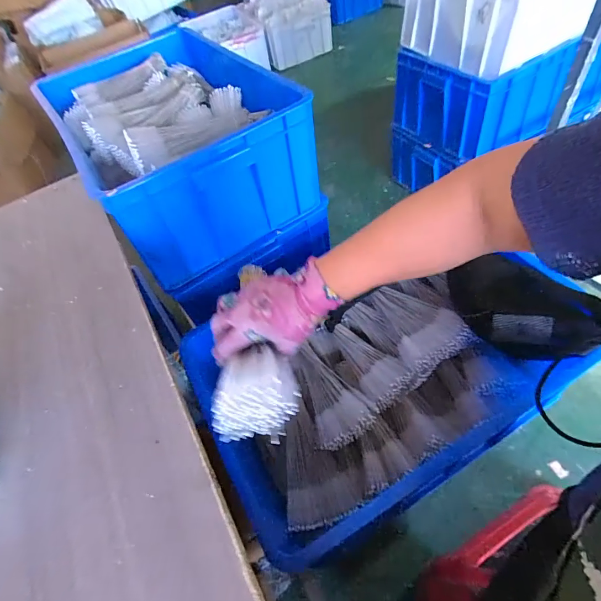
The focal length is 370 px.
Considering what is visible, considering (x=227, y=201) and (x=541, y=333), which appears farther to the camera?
(x=227, y=201)

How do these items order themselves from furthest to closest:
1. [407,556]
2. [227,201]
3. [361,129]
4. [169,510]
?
[361,129] > [407,556] > [227,201] > [169,510]

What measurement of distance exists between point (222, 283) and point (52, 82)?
63.5 cm

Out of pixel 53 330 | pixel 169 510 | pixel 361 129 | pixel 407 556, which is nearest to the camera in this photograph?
pixel 169 510

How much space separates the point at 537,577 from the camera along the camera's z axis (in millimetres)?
605

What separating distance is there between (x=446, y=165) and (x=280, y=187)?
73.3 cm

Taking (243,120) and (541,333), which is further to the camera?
(243,120)

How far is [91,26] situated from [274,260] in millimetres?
2094

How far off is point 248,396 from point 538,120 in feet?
4.126

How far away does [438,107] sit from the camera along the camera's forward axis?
116.4 cm

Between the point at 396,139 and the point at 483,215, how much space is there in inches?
44.67

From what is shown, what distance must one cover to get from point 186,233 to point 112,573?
0.516 m

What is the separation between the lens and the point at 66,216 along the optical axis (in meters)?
0.607

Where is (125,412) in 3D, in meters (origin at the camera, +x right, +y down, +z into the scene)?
(-0.183, 0.117, 0.388)

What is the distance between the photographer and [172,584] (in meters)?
0.291

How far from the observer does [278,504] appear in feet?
2.021

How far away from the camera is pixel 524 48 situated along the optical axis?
0.939 m

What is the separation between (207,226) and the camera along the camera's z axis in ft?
2.289

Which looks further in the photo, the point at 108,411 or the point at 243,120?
the point at 243,120

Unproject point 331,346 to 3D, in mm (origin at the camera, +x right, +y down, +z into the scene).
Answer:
(63, 95, 763)

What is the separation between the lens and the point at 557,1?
0.881 m

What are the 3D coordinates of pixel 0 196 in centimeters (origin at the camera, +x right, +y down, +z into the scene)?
(-133.4, -46.0, 164.8)

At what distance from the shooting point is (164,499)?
33.2cm
